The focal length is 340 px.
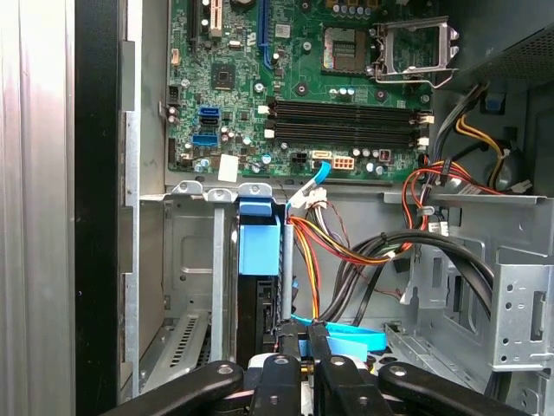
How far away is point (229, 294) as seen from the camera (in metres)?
0.18

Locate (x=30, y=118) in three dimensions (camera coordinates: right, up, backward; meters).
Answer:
(-0.226, 0.086, -0.311)

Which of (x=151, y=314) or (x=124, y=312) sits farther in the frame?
(x=151, y=314)

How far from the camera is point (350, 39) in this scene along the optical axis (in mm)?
313

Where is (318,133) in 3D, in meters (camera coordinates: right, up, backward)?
(0.038, 0.071, -0.312)

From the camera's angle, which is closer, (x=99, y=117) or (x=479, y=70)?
(x=99, y=117)

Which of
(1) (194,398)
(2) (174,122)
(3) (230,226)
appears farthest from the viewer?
(2) (174,122)

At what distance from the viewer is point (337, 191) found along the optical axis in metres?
0.33

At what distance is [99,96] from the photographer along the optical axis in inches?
5.93

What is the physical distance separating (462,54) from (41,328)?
0.46 m

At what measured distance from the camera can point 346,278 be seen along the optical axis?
0.28 m

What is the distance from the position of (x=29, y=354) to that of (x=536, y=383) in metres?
0.41

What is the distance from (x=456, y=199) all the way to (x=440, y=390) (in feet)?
0.71

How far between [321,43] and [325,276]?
0.723ft

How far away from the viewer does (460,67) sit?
0.29 m

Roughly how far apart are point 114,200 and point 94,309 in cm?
5.1

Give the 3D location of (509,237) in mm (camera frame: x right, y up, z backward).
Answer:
(154, -17, -224)

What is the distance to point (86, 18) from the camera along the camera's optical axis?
0.483 ft

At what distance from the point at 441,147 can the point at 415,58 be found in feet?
0.28

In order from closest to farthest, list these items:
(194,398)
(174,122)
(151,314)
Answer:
1. (194,398)
2. (151,314)
3. (174,122)

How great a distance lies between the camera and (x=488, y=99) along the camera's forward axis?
34.0 centimetres

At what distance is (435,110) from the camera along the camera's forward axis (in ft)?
1.10

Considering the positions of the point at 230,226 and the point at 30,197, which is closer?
the point at 230,226
